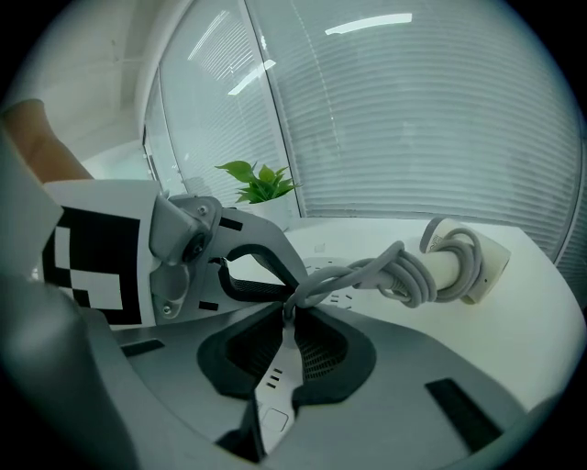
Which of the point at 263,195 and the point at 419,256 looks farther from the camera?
the point at 263,195

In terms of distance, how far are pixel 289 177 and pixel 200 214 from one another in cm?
39.9

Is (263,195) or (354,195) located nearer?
(263,195)

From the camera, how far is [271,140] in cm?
43.4

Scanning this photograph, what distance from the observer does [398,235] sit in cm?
24.5

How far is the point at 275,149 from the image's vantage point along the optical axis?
44.4cm

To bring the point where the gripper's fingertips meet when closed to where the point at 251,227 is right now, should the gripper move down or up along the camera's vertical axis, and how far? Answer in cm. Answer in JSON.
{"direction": "up", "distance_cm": 5.7}

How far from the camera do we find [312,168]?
42.1 cm

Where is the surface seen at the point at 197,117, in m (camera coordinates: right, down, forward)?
(-0.529, -0.628, 0.535)

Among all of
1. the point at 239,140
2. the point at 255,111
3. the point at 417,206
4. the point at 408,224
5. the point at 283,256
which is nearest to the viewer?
the point at 283,256

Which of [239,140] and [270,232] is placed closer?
[270,232]

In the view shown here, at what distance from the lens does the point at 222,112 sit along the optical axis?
45.4 centimetres

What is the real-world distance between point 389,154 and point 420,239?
0.226m

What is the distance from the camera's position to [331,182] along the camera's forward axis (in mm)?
413

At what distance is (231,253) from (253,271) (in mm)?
178

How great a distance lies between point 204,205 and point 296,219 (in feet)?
1.222

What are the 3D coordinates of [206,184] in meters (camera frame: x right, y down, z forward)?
(-0.566, -0.308, 0.786)

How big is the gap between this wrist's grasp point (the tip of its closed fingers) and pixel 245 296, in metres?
0.033

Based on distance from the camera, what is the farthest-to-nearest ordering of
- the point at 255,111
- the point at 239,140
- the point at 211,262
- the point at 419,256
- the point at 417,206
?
the point at 239,140, the point at 255,111, the point at 417,206, the point at 419,256, the point at 211,262

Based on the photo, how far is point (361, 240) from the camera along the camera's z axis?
0.863ft

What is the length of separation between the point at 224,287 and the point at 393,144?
0.439m

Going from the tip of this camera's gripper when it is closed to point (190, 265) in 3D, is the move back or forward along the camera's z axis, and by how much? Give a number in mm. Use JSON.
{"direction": "back", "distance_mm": 21}

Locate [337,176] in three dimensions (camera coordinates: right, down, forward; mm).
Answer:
(130, -170, 394)

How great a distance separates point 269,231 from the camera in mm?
112

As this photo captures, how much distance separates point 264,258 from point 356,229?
261 mm

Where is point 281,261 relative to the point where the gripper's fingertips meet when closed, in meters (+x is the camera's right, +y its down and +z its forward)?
(-0.004, -0.028, 0.011)

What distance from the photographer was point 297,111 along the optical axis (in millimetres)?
341
